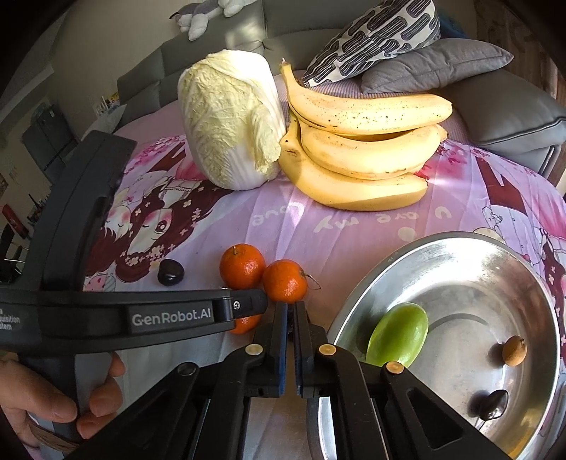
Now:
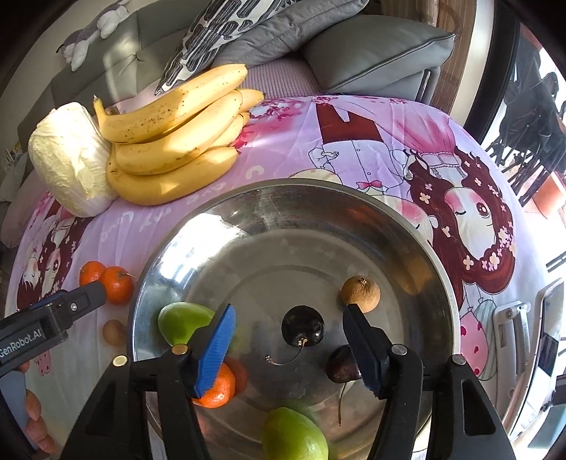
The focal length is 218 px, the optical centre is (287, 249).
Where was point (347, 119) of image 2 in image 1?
[502, 183]
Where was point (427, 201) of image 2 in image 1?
[552, 282]
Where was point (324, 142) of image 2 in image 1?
[491, 202]
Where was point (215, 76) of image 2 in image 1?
[432, 104]
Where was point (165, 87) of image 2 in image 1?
[312, 82]
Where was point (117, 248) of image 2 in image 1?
[280, 240]
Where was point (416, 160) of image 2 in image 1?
[546, 241]
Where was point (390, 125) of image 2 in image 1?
[530, 199]
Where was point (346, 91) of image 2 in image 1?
[494, 149]
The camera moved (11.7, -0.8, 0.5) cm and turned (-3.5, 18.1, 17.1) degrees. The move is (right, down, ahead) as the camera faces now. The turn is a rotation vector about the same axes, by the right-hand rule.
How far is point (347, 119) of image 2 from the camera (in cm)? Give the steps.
In image 1: (502, 183)
Lens distortion: too large to triangulate
Estimated depth ≈ 25.6 cm
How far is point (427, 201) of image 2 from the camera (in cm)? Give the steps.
In image 1: (552, 282)
Lens distortion: too large to triangulate
Estimated depth ≈ 17.9 cm
